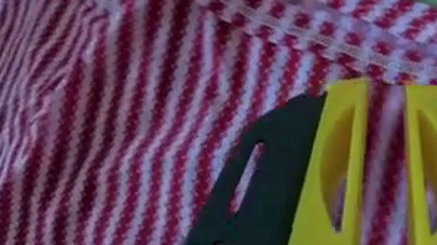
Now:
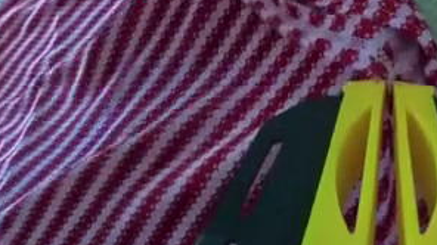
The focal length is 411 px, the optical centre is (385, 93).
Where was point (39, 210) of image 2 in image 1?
out of view
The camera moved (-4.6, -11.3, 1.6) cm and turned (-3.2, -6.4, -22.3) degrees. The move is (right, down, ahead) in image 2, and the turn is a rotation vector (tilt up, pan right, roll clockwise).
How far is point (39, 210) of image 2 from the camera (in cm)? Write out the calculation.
Same point in image 1: out of view, so can't triangulate
Estimated depth ~ 26.0 cm
